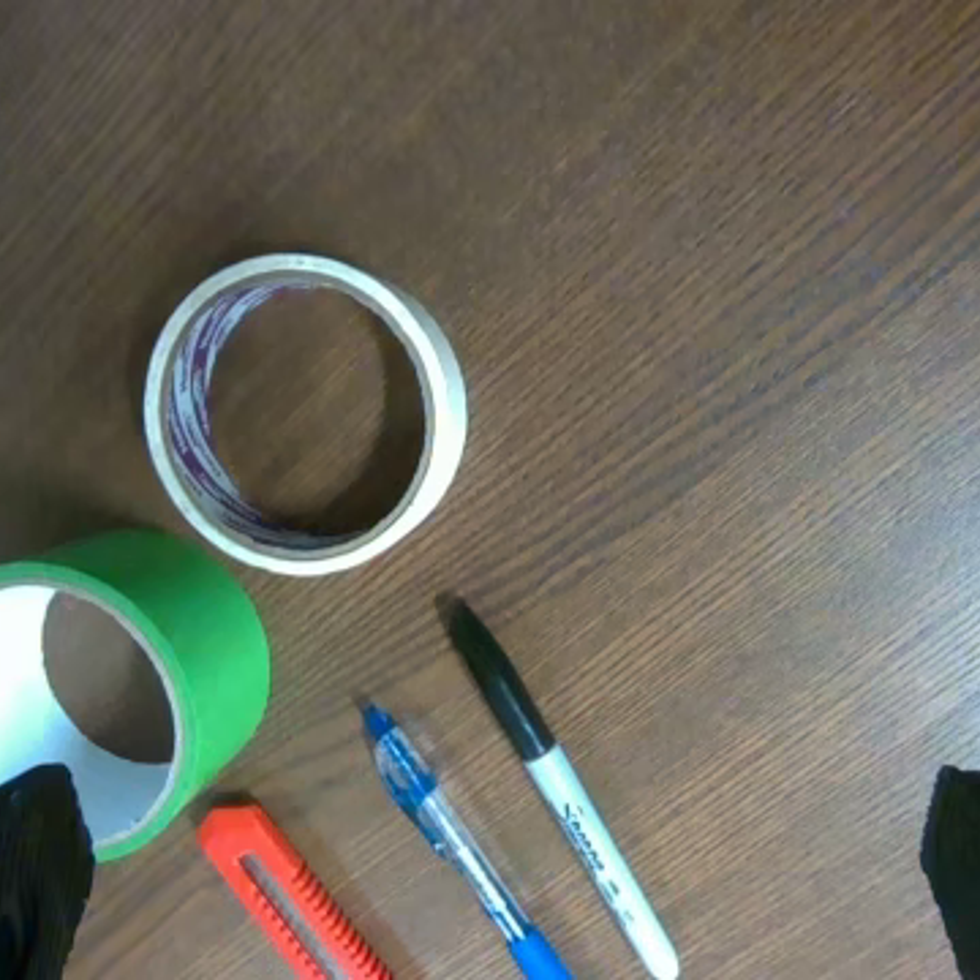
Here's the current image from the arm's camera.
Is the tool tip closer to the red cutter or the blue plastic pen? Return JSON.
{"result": "blue plastic pen"}
